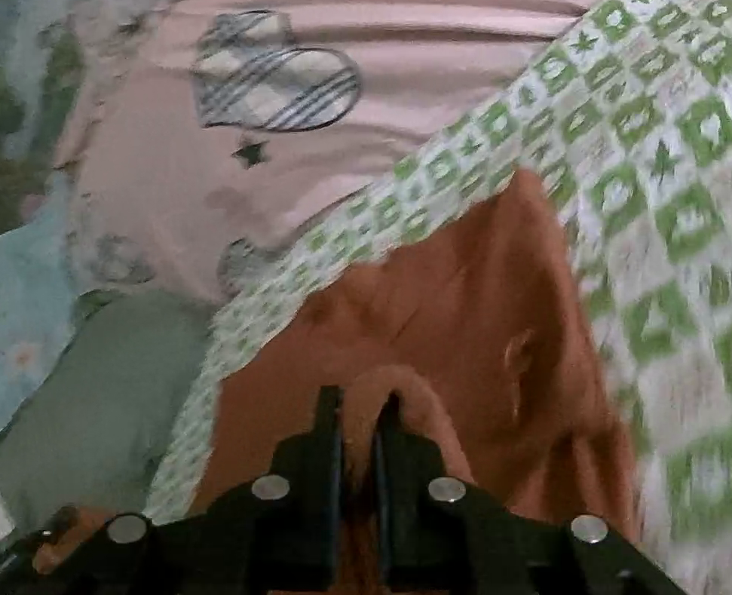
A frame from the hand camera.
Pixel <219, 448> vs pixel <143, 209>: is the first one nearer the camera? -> yes
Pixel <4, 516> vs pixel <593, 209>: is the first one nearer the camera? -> no
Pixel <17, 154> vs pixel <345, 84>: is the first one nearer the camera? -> no
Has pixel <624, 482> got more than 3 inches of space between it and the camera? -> yes
